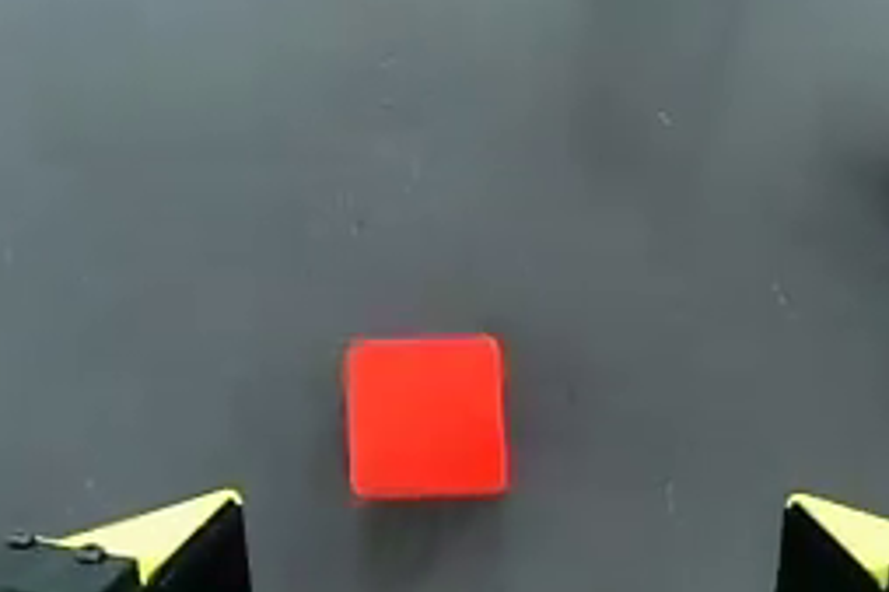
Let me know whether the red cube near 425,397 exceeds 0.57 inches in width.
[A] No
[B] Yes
B
